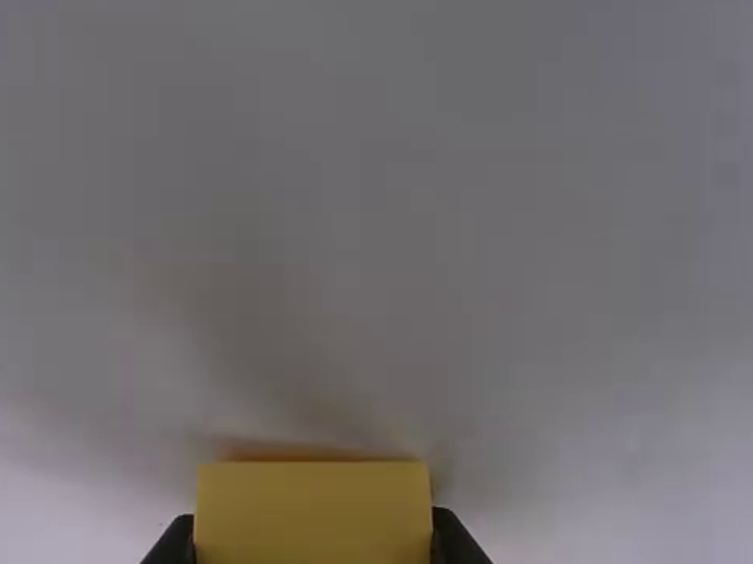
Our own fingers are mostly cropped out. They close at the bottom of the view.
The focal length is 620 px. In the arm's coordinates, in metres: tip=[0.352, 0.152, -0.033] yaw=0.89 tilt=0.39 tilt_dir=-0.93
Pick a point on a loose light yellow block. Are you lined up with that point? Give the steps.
Loose light yellow block: pixel (314, 552)
Spot straight below the gripper: (316, 547)
Offset right in the picture ≈ 0.001 m
Offset up in the picture ≈ 0.013 m
Picture right, in the arm's axes = (cos(yaw), sin(yaw)) = (cos(0.89), sin(0.89)) = (0.629, 0.777)
Picture up, in the arm's axes = (-sin(yaw), cos(yaw)) = (-0.777, 0.629)
Move = offset right × picture right + offset up × picture up = 0.001 × (0.629, 0.777) + 0.013 × (-0.777, 0.629) = (-0.009, 0.009) m
Target = tip + move = (0.352, 0.152) + (-0.009, 0.009) = (0.343, 0.161) m
Length of the move = √((-0.009)² + 0.009²) = 0.013 m
Lined up (within 0.02 m)? 0.013 < 0.02, so yes
